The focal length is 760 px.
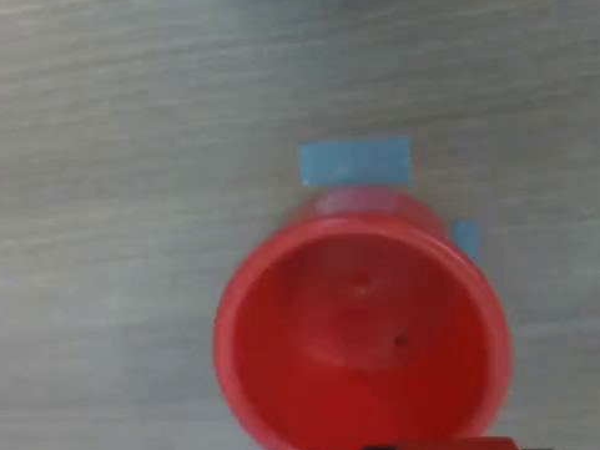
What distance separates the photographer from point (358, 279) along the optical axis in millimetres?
312

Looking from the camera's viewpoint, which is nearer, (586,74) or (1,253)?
(586,74)

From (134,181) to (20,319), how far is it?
0.277 ft

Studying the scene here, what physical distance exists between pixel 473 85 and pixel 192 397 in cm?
18.0

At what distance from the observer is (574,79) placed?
285mm

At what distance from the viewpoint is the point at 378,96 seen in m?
0.295

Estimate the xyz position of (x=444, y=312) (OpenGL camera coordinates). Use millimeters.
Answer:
(58, -35, -304)

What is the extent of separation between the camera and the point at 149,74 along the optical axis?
0.302m

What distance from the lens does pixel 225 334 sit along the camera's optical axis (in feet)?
0.804

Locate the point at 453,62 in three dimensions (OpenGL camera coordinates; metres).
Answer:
(0.058, 0.061, -0.288)

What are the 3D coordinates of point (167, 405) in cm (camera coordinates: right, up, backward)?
(-5.9, -8.1, -34.4)

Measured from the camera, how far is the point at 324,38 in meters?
0.291

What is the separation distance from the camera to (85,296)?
0.333 metres

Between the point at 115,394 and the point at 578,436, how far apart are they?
203 millimetres

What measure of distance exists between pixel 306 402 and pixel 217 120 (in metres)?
0.116

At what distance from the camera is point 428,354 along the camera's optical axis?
30.5 cm

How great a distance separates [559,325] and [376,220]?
0.417 feet

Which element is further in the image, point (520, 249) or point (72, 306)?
point (72, 306)

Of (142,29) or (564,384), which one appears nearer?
(142,29)

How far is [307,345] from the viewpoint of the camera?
0.317 m

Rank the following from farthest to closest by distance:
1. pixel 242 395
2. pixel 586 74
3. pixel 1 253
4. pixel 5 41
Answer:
pixel 1 253 > pixel 5 41 > pixel 586 74 > pixel 242 395

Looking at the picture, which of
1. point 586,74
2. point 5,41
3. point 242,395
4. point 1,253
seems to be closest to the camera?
point 242,395

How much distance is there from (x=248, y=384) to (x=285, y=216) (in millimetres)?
82
